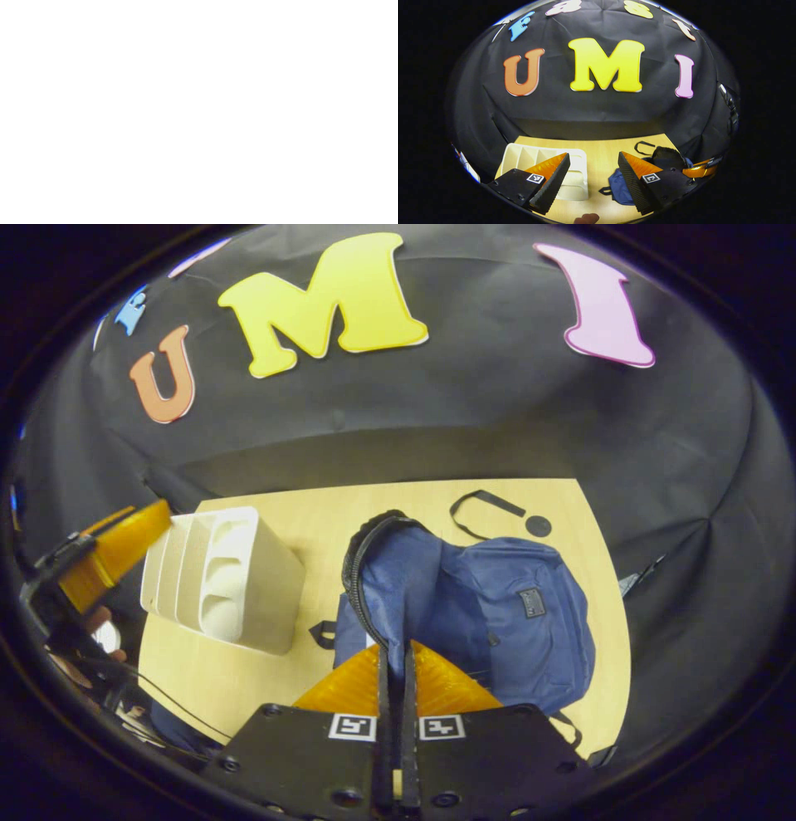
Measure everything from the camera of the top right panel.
which one closer to camera, pixel (661,94) or pixel (528,67)?
Answer: pixel (528,67)
How far back is pixel (654,110) relative to pixel (635,72), as seen by the camera? I need it in cm.
Answer: 11.3
Camera distance of pixel (526,140)? I need it in cm.
Answer: 50.4
please estimate depth for pixel (641,97)
I need it in cm.
Answer: 45.8
